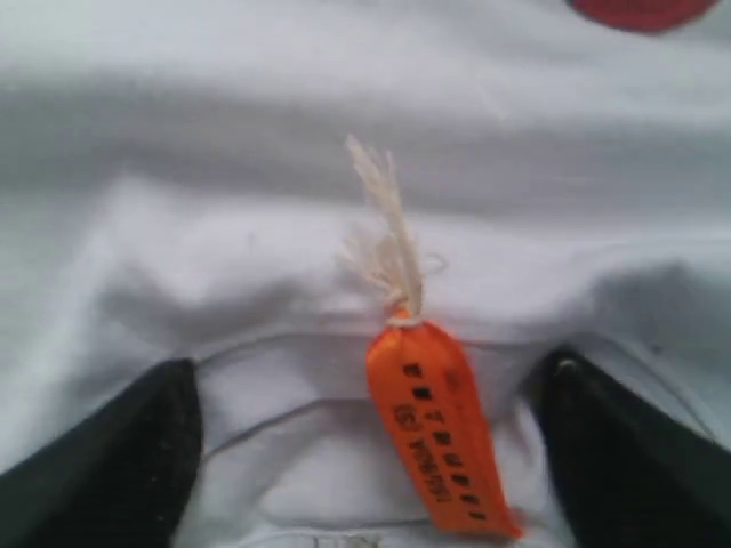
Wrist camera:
nearest to cam (the orange neck tag located at <440, 434>|the surface at <32, 403>): the orange neck tag located at <440, 434>
true distance the surface at <610, 314> to the surface at <255, 91>: 3 inches
the surface at <32, 403> → the orange neck tag located at <440, 434> length: 3 inches
Distance (the surface at <223, 466>, the surface at <171, 262>): 2 inches
measured depth of the surface at <190, 262>: 4 inches
viewer distance to the surface at <610, 314>: 4 inches
the surface at <225, 465> z distance from camera: 5 inches
the surface at <171, 262> observed depth: 4 inches
